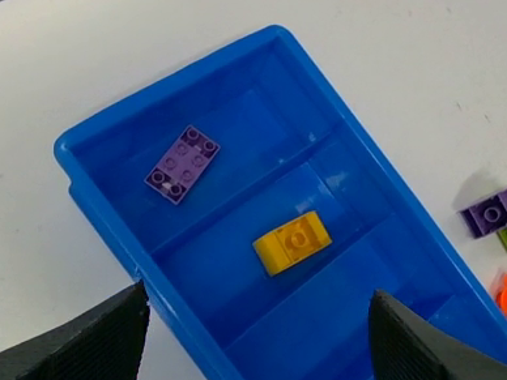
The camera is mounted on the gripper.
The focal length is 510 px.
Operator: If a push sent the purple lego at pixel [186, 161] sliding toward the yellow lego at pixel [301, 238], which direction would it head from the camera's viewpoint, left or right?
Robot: right
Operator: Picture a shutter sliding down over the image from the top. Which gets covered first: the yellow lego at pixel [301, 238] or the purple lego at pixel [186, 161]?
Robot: the purple lego
